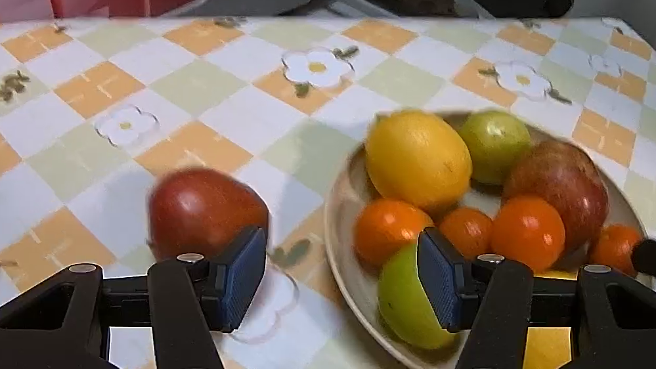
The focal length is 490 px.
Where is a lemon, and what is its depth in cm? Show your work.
Position in the image: (418, 159)
Edges: (365, 142), (471, 176)
Span in pixels = √((471 - 365)² + (176 - 142)²) = 111 px
Real span ≈ 6.0 cm
Depth = focal length · real span / span in pixels = 490 · 6.0 / 111 = 26.5 cm
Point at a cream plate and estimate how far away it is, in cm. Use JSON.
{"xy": [343, 235], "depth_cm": 25.3}
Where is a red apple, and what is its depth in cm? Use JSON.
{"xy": [563, 192], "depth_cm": 23.1}
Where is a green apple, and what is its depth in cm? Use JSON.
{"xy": [408, 301], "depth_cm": 20.0}
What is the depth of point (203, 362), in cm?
6.6
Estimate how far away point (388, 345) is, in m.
0.196
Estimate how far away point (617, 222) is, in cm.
27.2
